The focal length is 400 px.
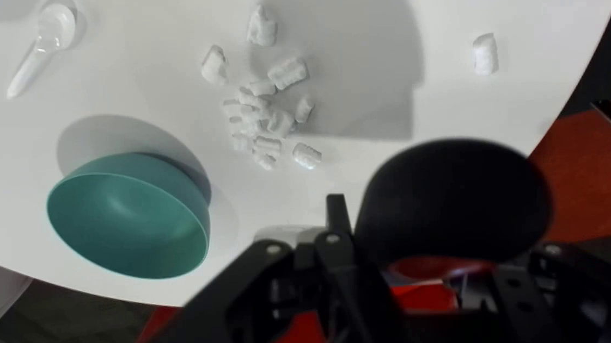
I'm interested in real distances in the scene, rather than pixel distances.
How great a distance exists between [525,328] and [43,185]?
21.58 inches

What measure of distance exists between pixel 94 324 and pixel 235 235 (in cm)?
229.4

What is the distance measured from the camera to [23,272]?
2.014 feet

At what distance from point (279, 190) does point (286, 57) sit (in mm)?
161

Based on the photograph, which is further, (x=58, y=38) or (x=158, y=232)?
(x=158, y=232)

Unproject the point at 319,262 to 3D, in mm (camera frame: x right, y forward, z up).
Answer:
(4, 118, -27)

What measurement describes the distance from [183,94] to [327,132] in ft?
0.478

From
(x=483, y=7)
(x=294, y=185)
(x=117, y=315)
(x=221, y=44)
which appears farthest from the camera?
(x=117, y=315)

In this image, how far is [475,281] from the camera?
0.343ft

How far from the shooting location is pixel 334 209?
152 mm

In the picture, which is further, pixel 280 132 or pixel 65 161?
pixel 65 161

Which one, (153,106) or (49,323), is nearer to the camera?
(153,106)

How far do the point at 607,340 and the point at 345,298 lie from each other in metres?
0.070

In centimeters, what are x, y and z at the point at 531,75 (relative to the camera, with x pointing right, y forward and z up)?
(20.1, 35.4, 8.6)

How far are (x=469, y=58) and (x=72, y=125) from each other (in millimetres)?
402

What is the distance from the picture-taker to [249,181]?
458 mm

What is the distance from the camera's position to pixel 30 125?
434 mm

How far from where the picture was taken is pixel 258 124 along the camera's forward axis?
1.332ft

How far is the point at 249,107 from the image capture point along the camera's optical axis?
1.292 ft

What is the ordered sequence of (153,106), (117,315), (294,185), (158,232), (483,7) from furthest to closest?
(117,315)
(158,232)
(294,185)
(153,106)
(483,7)

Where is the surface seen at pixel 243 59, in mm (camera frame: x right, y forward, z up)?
(-56, 364, 102)

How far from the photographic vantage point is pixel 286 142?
0.418m

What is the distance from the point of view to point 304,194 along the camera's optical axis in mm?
464
